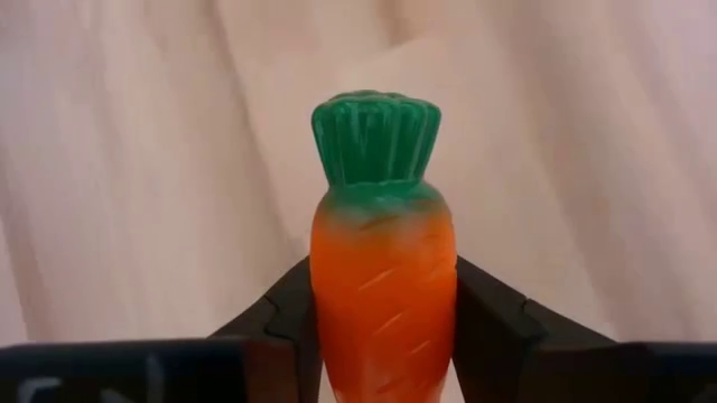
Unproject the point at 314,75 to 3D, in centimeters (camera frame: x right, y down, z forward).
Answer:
(-2.0, -6.2, 17.3)

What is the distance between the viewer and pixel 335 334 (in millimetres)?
81

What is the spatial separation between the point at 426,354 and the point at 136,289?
0.155 meters

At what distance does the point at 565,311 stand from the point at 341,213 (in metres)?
0.120

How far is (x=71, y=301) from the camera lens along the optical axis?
0.590 ft

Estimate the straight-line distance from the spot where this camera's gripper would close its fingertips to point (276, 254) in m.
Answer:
0.075

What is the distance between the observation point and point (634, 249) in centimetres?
14.8

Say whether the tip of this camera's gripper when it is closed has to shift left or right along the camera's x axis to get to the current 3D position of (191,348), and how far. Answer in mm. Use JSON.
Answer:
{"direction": "left", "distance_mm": 26}

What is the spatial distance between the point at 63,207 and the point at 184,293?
0.081 meters

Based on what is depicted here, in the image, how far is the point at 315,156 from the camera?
16.9 centimetres

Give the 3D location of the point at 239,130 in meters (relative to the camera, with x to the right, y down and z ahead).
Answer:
(-0.056, -0.036, 0.176)

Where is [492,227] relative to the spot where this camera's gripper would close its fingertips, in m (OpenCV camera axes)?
(0.048, -0.009, 0.047)

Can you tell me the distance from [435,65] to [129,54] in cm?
15.7

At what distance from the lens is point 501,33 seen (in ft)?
0.534

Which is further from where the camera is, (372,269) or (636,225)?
(636,225)

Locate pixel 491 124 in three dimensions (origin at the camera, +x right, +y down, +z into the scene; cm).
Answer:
(6.0, -3.5, 16.0)

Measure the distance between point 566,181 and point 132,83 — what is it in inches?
8.42

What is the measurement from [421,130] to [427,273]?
33 millimetres

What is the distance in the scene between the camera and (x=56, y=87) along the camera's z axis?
19.3cm

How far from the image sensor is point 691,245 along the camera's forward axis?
0.145 metres

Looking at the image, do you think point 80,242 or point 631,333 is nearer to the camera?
point 631,333

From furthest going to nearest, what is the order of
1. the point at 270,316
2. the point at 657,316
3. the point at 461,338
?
the point at 657,316
the point at 461,338
the point at 270,316

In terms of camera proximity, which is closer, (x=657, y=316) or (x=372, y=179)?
(x=372, y=179)

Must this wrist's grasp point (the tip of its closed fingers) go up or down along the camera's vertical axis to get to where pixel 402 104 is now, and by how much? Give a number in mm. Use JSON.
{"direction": "up", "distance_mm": 41}

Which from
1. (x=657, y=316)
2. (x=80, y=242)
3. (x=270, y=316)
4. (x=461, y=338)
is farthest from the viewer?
(x=80, y=242)

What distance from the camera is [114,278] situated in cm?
17.8

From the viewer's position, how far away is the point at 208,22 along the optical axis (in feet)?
0.602
